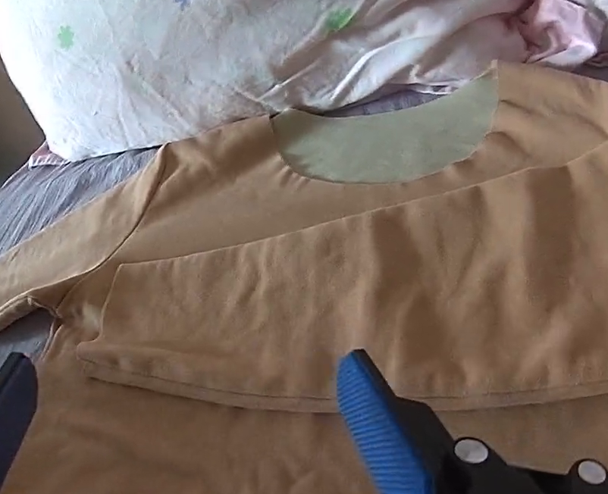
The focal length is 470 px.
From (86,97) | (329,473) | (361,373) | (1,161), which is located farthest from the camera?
(1,161)

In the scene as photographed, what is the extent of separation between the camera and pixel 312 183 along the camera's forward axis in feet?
1.178

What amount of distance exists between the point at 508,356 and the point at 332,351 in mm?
94

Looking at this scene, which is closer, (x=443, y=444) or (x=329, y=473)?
(x=443, y=444)

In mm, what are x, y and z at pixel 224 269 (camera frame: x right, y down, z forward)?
(-55, 15, 321)

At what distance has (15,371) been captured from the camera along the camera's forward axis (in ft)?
0.286

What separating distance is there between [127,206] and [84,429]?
0.223 m

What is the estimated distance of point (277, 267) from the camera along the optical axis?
304 mm

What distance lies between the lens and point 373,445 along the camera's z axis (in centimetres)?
9.9

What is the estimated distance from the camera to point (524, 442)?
182 mm

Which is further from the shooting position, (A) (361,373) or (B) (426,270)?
(B) (426,270)

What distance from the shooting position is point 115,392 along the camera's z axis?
0.283 meters

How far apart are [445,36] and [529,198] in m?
0.145

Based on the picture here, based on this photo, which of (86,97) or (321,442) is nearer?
(321,442)

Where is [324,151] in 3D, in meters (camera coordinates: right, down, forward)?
(0.018, -0.077, 0.380)

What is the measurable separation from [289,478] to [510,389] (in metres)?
0.114

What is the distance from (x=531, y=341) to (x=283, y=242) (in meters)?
0.174

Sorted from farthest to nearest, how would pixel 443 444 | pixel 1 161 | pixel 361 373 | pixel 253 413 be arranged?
pixel 1 161 → pixel 253 413 → pixel 361 373 → pixel 443 444

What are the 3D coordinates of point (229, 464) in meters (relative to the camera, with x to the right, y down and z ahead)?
(-0.034, 0.115, 0.227)

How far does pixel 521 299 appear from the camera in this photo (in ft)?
0.734

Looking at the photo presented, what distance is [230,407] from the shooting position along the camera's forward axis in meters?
0.251

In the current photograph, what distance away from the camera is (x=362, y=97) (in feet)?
1.267

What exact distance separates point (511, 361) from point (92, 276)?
1.027 feet
